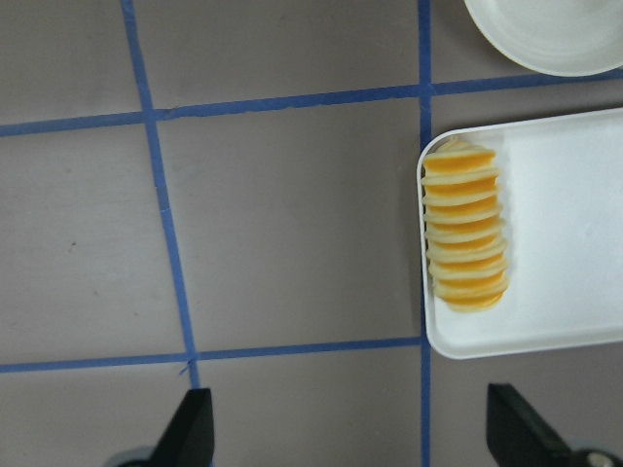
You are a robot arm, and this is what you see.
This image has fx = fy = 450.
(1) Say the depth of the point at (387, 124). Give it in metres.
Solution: 0.389 metres
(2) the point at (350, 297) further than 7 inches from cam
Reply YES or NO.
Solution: YES
